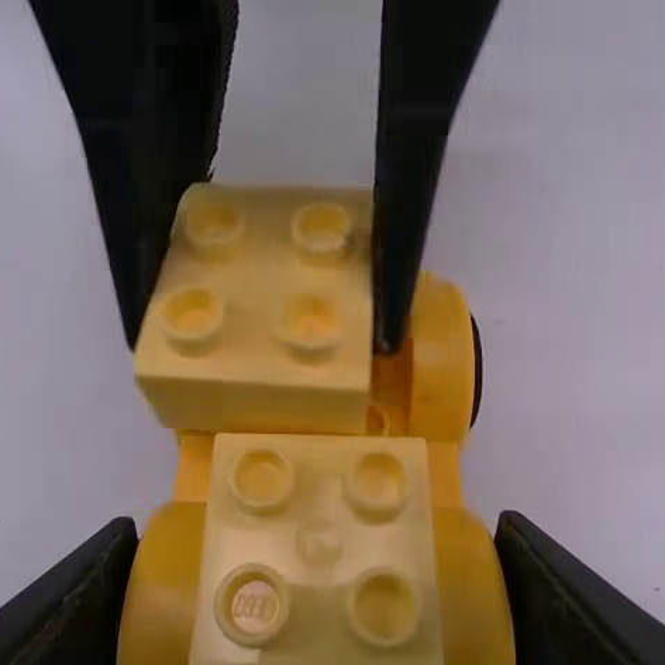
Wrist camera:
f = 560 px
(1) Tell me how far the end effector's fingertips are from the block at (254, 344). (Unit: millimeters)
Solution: 40 mm from the fingertips.
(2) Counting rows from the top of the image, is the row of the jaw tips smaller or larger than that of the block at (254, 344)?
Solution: The row number is larger for the jaw tips.
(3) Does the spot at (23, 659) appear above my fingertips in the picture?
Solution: No.
